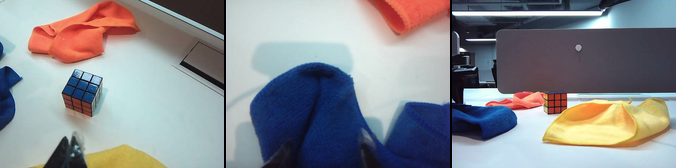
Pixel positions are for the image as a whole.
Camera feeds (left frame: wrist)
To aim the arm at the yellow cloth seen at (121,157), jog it 5.6cm right and 19.3cm down.
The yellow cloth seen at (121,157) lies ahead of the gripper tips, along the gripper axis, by 11.8cm.
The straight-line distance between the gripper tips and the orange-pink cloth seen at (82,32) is 39.7cm.
